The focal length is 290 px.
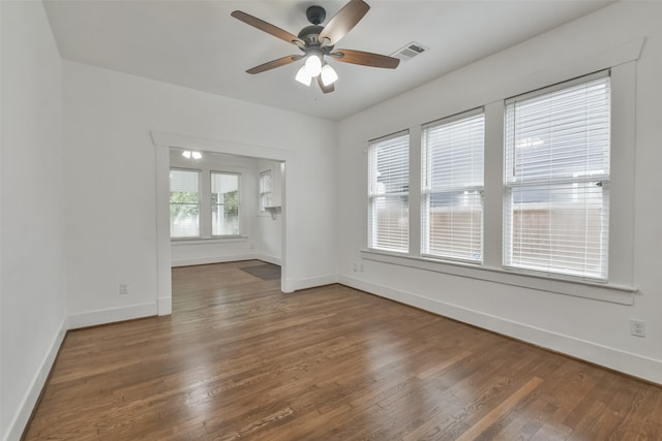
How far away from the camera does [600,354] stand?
233 cm

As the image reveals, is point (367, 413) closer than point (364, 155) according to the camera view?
Yes

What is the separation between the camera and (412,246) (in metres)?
3.87

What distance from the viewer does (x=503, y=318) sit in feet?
9.64

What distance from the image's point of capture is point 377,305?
13.0 feet

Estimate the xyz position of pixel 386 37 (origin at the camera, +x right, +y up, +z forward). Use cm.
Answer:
(50, 167, 265)

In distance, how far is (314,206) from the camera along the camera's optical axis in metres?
4.88

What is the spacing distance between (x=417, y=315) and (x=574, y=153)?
2269 mm

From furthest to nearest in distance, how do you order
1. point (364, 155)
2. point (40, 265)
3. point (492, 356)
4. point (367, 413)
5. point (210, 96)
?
point (364, 155) > point (210, 96) > point (492, 356) > point (40, 265) > point (367, 413)

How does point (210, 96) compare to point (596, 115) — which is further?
point (210, 96)

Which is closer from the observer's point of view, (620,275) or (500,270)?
(620,275)

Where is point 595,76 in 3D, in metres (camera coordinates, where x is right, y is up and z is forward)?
(2.15, 1.17, 2.36)

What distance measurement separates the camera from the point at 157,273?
11.6ft

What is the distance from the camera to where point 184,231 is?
6.95 meters

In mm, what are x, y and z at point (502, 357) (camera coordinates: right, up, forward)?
(1467, -1179, 2490)

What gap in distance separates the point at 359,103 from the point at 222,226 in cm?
488

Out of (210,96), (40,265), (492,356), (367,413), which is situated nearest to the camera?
(367,413)

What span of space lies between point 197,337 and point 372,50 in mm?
3355

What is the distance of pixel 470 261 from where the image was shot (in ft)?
10.7

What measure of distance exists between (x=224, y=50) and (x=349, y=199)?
9.12 ft

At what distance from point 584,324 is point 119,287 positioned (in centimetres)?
463

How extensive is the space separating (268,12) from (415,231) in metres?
2.85

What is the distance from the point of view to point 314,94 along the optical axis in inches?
154
